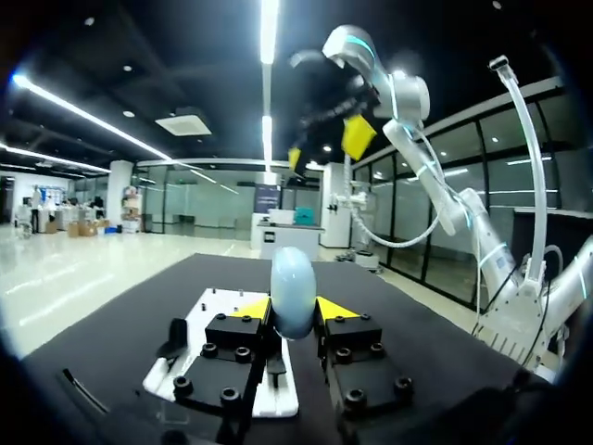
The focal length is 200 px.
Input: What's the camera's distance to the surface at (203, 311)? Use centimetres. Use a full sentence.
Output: From where the picture was taken, the surface at (203, 311) is about 28.9cm away.
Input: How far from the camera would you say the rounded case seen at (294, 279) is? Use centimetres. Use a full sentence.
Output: The distance from the camera to the rounded case seen at (294, 279) is 9.6cm.
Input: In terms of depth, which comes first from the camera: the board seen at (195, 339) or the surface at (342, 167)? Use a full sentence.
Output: When the board seen at (195, 339) and the surface at (342, 167) are compared by distance to the camera, the closer is the board seen at (195, 339).
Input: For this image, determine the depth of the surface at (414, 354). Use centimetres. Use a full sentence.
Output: The depth of the surface at (414, 354) is 19.5cm.
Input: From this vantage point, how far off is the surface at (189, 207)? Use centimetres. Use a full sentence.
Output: The distance between the lens and the surface at (189, 207) is 449.9cm.
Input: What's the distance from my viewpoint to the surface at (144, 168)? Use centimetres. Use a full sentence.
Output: Along the camera's viewing axis, the surface at (144, 168) is 416.5cm out.
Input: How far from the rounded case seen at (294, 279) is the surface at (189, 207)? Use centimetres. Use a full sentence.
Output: The distance of the surface at (189, 207) from the rounded case seen at (294, 279) is about 527.8cm.
